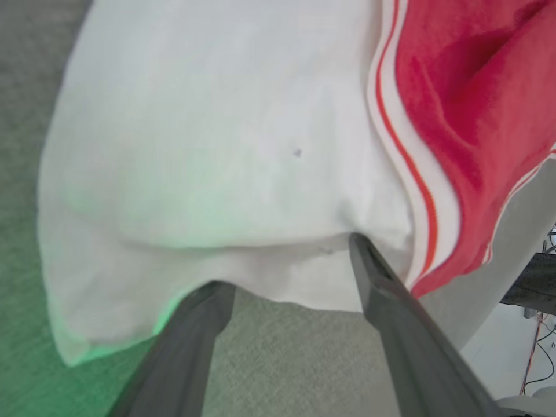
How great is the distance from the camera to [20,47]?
0.063 meters

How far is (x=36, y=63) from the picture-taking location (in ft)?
0.214

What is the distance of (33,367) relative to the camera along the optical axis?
0.077 meters

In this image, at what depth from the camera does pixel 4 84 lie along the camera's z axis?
0.063 meters

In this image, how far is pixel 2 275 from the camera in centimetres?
7.1

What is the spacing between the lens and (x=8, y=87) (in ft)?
0.209

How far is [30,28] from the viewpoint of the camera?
6.3 cm
